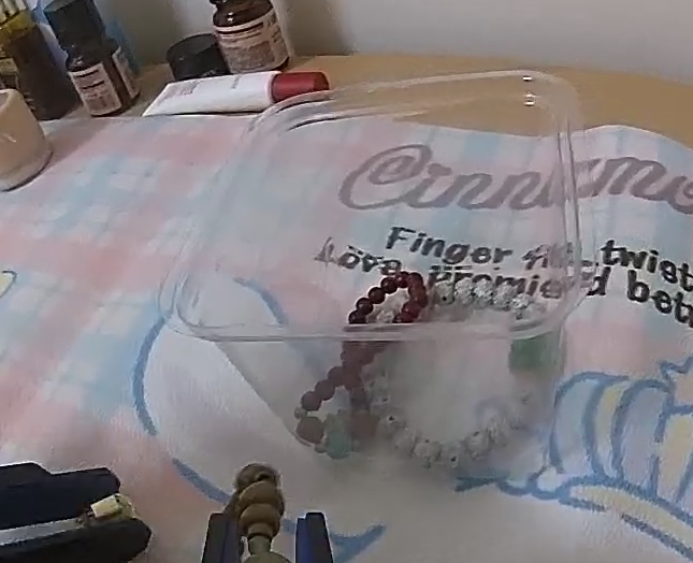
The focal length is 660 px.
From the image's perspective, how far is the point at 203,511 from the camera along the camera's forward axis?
181 mm

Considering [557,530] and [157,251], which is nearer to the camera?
[557,530]

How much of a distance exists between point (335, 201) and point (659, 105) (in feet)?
0.546

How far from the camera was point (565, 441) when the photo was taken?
170mm

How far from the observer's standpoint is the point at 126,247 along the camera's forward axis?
0.900ft

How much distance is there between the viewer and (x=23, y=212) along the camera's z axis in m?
0.319

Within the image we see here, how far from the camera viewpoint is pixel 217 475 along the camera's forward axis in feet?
0.619

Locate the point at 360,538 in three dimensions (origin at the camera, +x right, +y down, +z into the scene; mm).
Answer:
(5, 68, 168)

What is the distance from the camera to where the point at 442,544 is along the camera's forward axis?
0.162 m

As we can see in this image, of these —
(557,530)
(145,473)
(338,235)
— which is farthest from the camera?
(338,235)

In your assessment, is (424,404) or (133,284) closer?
(424,404)

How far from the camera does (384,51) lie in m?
0.373

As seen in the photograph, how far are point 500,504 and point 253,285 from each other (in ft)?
0.390

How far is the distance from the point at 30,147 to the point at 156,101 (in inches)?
3.03

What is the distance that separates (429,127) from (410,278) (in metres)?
0.099

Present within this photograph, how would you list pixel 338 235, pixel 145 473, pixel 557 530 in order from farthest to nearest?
1. pixel 338 235
2. pixel 145 473
3. pixel 557 530

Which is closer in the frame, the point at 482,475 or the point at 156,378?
the point at 482,475

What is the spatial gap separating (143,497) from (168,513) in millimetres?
11

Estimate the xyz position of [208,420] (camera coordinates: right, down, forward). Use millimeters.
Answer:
(-43, 44, 203)

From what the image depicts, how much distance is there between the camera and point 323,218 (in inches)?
10.19

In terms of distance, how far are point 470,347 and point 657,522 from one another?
0.071 metres

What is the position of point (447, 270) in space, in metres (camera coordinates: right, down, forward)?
(0.035, -0.004, 0.230)

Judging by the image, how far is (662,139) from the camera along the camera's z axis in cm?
24.6
